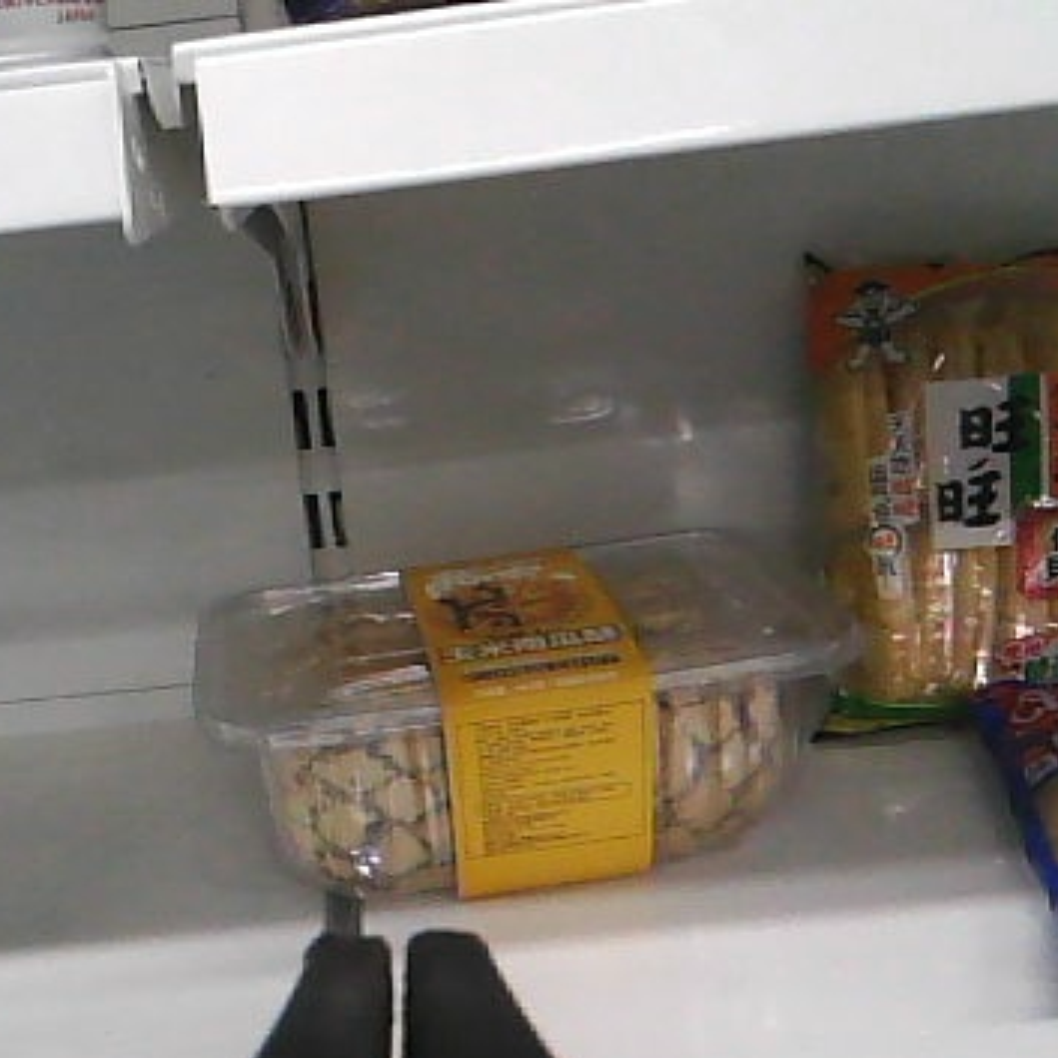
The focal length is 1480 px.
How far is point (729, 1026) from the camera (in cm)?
46.4
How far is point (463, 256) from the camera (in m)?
0.654
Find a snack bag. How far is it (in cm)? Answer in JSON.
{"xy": [969, 552], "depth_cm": 62.0}
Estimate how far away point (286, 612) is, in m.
0.612
